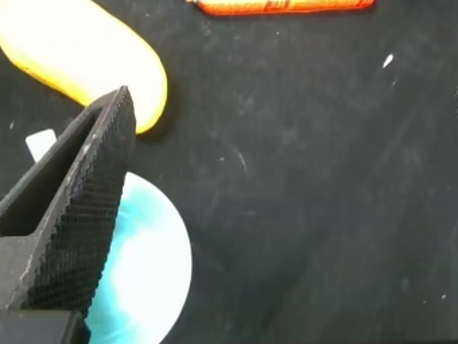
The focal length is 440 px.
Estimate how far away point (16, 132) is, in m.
0.262
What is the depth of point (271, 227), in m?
0.292
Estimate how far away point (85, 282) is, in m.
0.085
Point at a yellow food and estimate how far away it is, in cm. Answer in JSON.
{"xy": [69, 43], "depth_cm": 25.3}
